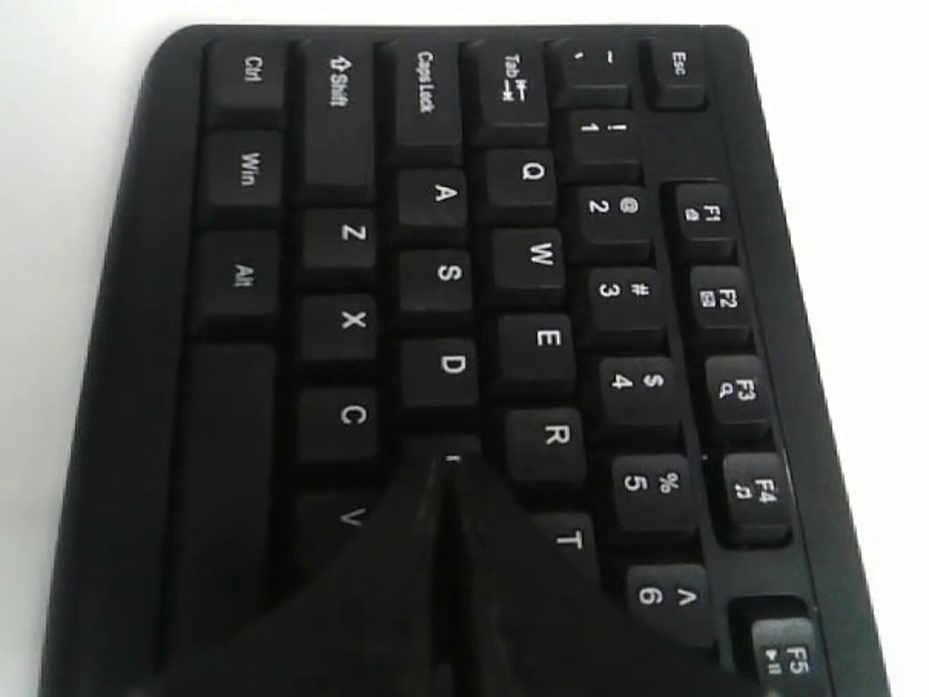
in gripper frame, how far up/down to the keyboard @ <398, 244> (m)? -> 0.037 metres up
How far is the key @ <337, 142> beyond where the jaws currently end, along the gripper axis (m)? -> 0.061 metres
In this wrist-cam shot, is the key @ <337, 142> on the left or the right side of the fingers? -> left
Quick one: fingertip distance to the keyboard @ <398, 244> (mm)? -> 63 millimetres
